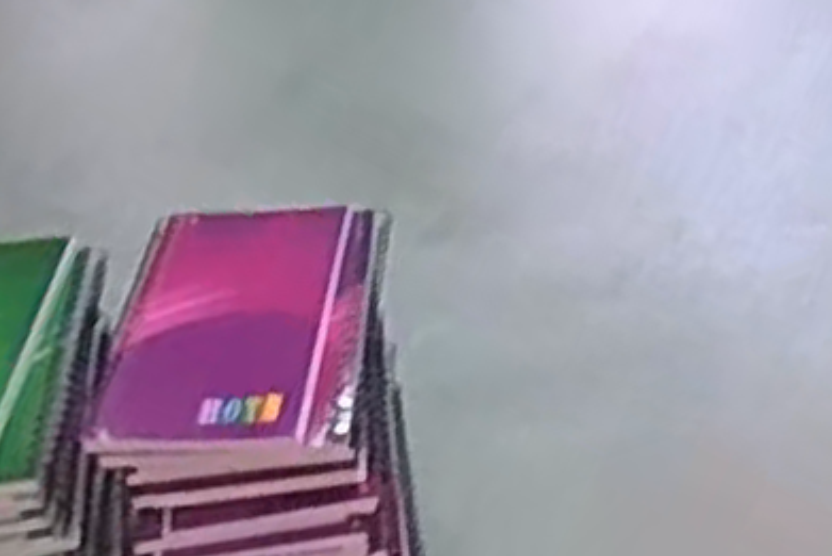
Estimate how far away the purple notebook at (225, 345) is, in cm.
55.8
